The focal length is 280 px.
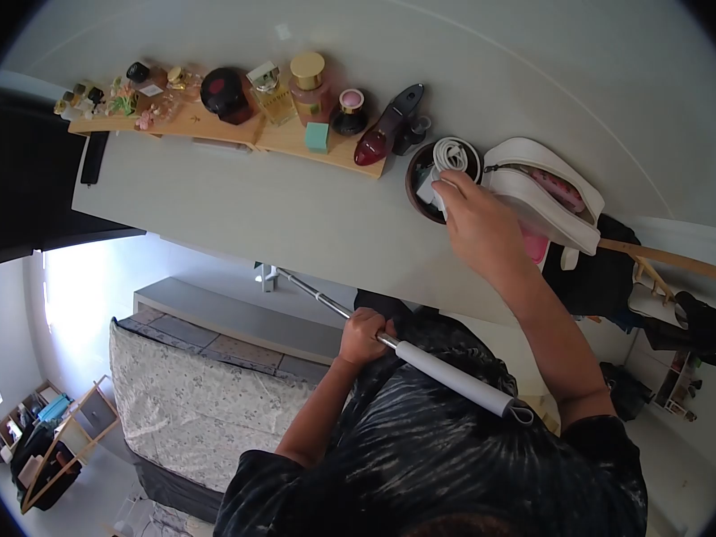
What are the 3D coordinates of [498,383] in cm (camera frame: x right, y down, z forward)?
(21.8, 17.7, 36.1)

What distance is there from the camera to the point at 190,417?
82.7 cm

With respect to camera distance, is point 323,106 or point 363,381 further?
point 363,381

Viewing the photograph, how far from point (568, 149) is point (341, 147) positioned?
1.165 ft

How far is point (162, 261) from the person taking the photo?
1235 mm

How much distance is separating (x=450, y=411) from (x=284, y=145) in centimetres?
47.8

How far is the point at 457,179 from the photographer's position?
0.33 m

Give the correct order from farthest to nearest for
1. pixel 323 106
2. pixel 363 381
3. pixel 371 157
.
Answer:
pixel 363 381 → pixel 371 157 → pixel 323 106

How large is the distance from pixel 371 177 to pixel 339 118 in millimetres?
127

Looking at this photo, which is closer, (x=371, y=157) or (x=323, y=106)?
(x=323, y=106)

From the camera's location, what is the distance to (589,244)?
30.8 centimetres

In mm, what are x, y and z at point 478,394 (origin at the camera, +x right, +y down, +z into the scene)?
(156, 162, 306)

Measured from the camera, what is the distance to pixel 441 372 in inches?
14.60

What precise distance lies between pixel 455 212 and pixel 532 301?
0.14 meters

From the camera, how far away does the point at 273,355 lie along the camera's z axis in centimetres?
104.2

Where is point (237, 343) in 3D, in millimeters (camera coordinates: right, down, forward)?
(-499, 303, 1027)

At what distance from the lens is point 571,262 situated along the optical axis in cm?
38.4

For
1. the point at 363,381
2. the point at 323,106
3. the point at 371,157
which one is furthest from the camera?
the point at 363,381

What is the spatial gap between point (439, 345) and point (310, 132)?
1.396 feet

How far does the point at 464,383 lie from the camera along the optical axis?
1.084 feet

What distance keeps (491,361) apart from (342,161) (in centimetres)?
41.2

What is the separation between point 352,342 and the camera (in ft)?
1.65
